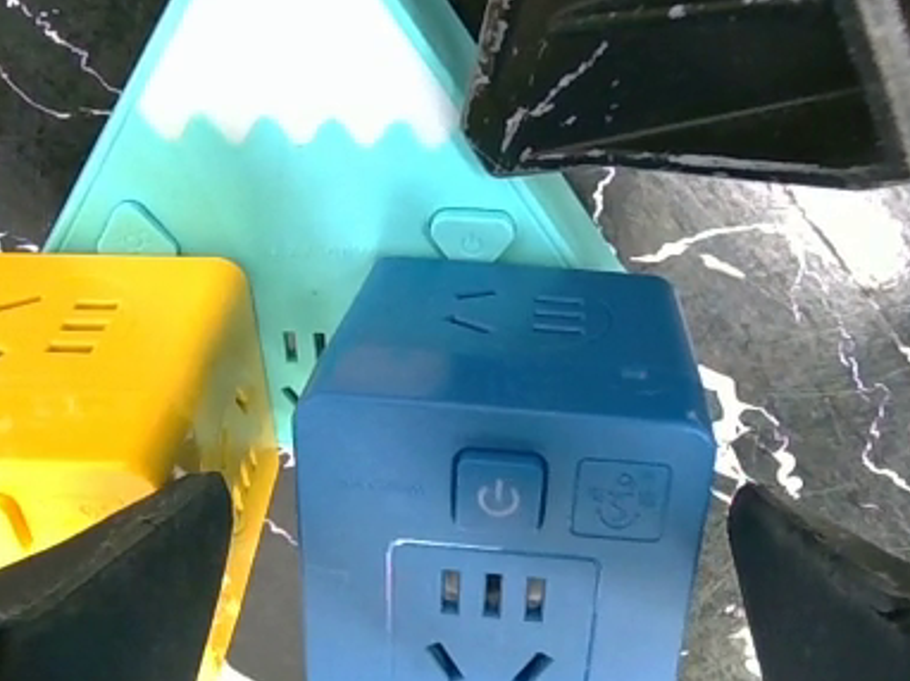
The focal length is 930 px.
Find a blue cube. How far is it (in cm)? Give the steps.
Location: (506, 448)
Endpoints: (298, 480), (707, 511)
Size in the image = √((707 - 298)² + (511 - 480)²) = 410 px
Physical size ≈ 5.8 cm
Depth = focal length × physical size / size in the image = 930 × 5.8 / 410 = 13.2 cm
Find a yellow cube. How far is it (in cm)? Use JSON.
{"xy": [46, 389], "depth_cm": 14.8}
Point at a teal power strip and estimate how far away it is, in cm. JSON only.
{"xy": [284, 139], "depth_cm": 16.8}
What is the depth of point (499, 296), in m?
0.160
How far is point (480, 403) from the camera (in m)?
0.127
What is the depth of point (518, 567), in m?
0.136
